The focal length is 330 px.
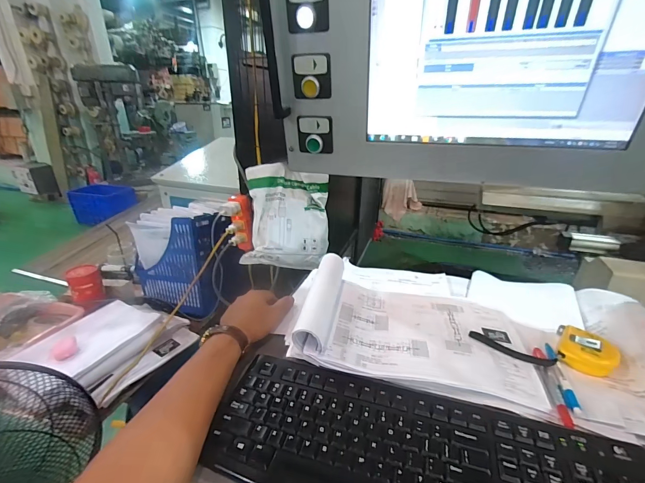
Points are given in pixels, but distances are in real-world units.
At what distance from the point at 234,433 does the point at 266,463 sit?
0.049m

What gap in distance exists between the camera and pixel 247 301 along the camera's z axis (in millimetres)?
529

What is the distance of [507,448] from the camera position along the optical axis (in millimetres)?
325

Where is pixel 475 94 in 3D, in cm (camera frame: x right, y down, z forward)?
(20.8, -20.0, 45.9)

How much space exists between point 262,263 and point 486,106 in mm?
566

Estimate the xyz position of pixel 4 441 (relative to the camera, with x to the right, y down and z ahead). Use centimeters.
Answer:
(-52.9, 33.4, 51.5)

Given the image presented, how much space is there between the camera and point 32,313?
3.253 feet

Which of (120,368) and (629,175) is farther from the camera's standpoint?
(120,368)

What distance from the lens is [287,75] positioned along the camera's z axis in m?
0.511

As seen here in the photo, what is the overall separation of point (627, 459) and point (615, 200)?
6.950ft

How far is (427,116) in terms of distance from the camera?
19.32 inches

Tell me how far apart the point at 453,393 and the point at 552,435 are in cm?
9.8

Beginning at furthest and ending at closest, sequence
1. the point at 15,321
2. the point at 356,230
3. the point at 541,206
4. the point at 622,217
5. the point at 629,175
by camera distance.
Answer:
the point at 356,230 → the point at 541,206 → the point at 622,217 → the point at 15,321 → the point at 629,175

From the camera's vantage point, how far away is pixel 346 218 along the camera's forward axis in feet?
7.391

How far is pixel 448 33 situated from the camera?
0.434m

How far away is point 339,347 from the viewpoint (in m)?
0.424

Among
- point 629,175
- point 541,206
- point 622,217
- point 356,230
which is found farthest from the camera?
point 356,230

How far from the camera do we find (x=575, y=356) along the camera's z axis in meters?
0.444

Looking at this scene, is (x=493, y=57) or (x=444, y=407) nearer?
(x=444, y=407)

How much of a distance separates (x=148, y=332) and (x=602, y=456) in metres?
0.887

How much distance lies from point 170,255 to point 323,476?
34.10 inches

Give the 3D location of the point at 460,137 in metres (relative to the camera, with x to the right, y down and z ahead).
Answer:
(0.203, -0.152, 0.493)
